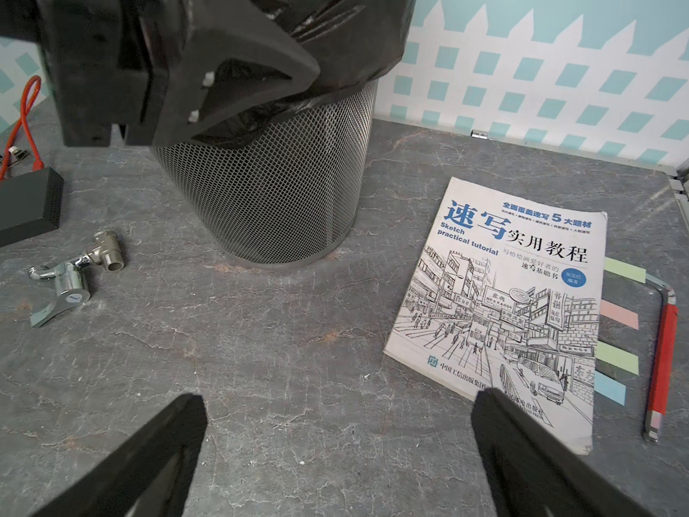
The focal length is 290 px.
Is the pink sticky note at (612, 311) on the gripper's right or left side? right
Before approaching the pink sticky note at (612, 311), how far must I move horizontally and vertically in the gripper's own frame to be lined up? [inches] right: 12.8, then down: 4.9
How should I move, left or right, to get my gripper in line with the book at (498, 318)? right
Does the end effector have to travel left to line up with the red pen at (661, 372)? no
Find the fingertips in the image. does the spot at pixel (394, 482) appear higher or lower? lower
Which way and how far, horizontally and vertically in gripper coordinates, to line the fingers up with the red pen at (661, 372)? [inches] right: 13.2, then down: 6.0
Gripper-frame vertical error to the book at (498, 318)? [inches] down: 5.1
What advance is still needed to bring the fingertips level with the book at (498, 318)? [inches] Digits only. 8.3
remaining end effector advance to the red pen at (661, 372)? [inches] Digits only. 6.2
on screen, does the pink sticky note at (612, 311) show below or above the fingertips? above
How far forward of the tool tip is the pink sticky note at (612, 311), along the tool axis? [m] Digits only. 0.218
